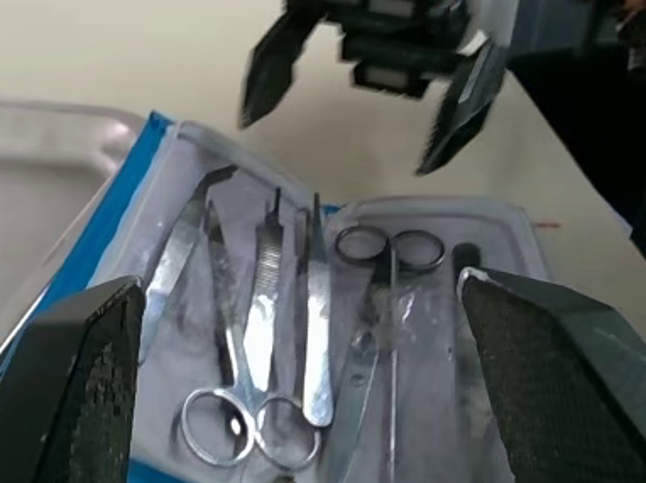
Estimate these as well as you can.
[request] What distance is there between pixel (362,475) and pixel (283,348)?
Options: 2.6 centimetres | 5.3 centimetres | 1.2 centimetres
[reply] 5.3 centimetres
[request] Need to know the nearer one: pixel (66,451) or pixel (523,390).
Options: pixel (66,451) | pixel (523,390)
[reply] pixel (66,451)
[request] What's the range from the camera to pixel (362,475)?
Options: 32.3 centimetres | 84.6 centimetres | 52.3 centimetres | 20.0 centimetres
[reply] 20.0 centimetres
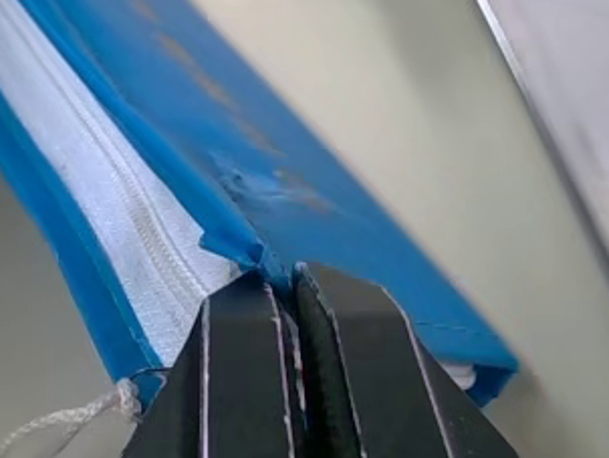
[request] What distance is there between pixel (541,309) and pixel (537,61)?
Options: 32.4 centimetres | 13.3 centimetres | 20.8 centimetres | 8.5 centimetres
[reply] 8.5 centimetres
[request] Need to know the nearer one: pixel (517,65) or pixel (531,346).
Options: pixel (531,346) | pixel (517,65)
[reply] pixel (531,346)
[request] What's the range from the camera to pixel (535,356)?
Options: 31.8 centimetres | 17.2 centimetres
[reply] 17.2 centimetres
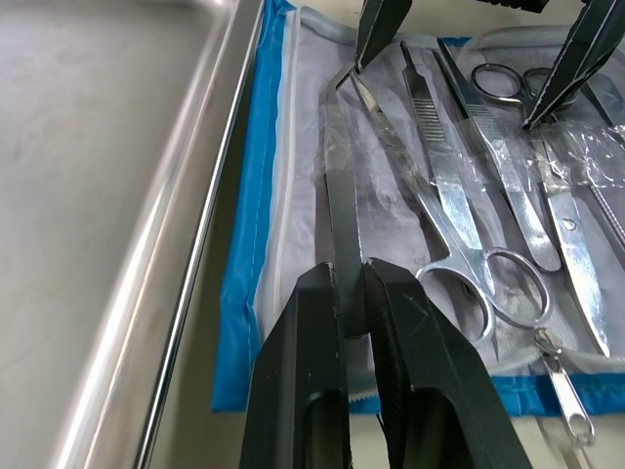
[request] What distance is there between pixel (160,117) and pixel (551,256)?
Options: 34.6 centimetres | 7.5 centimetres | 16.1 centimetres
[reply] 16.1 centimetres
[request] Need to know the nearer one: pixel (452,368) or pixel (306,77).
Options: pixel (452,368) | pixel (306,77)
[reply] pixel (452,368)
[request] What's the range from the camera to pixel (160,117)?
Options: 11.3 centimetres | 24.6 centimetres | 16.7 centimetres
[reply] 16.7 centimetres
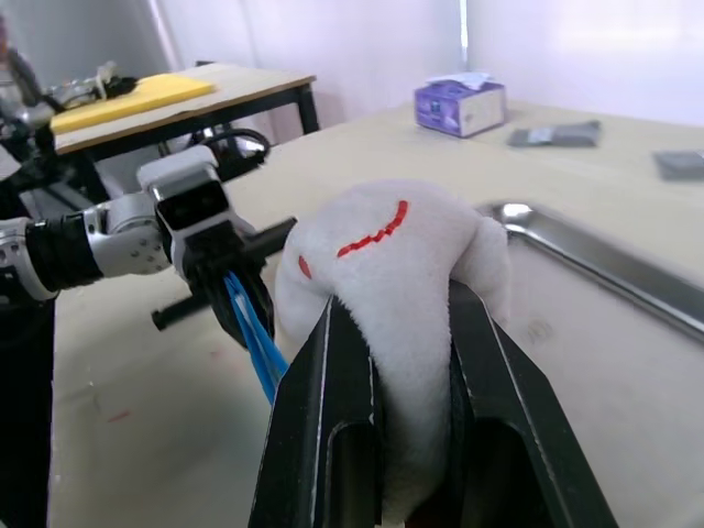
[request] What distance is there between pixel (406,344) and pixel (219,169)?
Options: 42.3 centimetres | 24.5 centimetres
[reply] 24.5 centimetres
[request] Need to know the nearer one: pixel (219,169) or pixel (323,243).
Options: pixel (323,243) | pixel (219,169)
[reply] pixel (323,243)
[request] What's the range from the camera to pixel (359,270)?
Options: 7.6 centimetres | 3.9 centimetres
[reply] 7.6 centimetres
